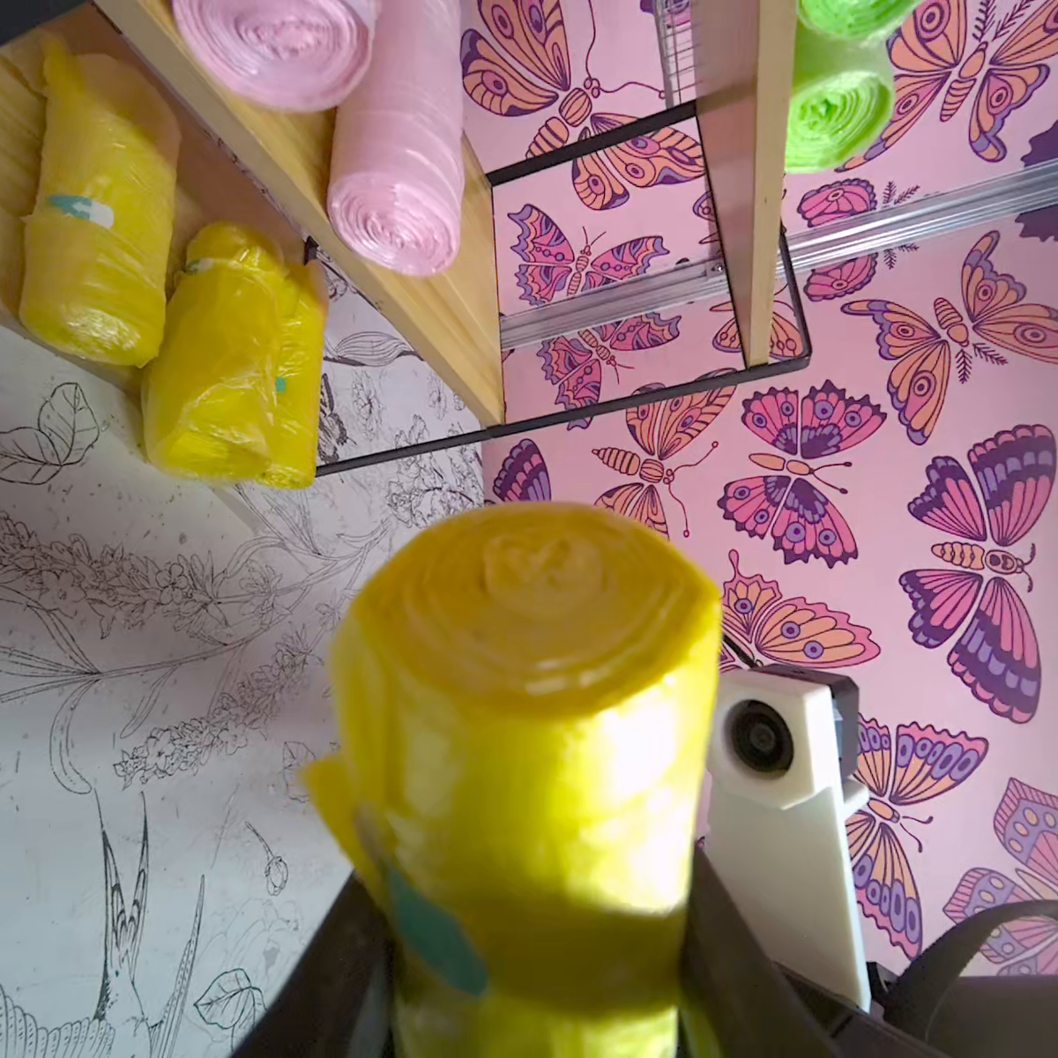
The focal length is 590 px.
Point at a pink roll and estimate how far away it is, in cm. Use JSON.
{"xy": [396, 178], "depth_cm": 22.0}
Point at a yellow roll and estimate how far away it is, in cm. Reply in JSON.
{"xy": [548, 839], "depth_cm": 5.5}
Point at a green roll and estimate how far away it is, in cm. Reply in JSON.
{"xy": [842, 75], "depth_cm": 22.4}
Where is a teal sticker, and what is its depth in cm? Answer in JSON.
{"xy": [466, 972], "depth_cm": 6.0}
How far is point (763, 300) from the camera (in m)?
0.30
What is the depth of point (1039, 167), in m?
0.74
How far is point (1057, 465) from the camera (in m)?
0.69
